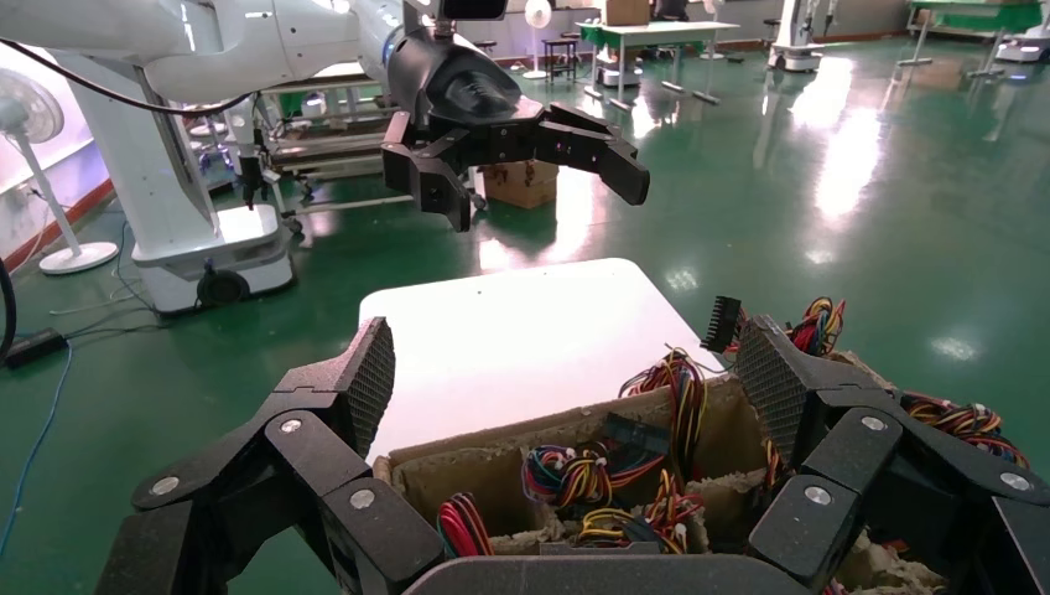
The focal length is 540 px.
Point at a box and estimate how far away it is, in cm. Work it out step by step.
Location: (519, 182)
Opposite edges: (484, 184), (556, 184)
Size in the image = 556 − 484 = 72 px
Physical size ≈ 46.5 cm
Depth = focal length × physical size / size in the image = 540 × 46.5 / 72 = 348.8 cm
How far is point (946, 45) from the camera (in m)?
7.163
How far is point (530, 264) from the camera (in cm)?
271.1
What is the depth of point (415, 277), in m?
2.656
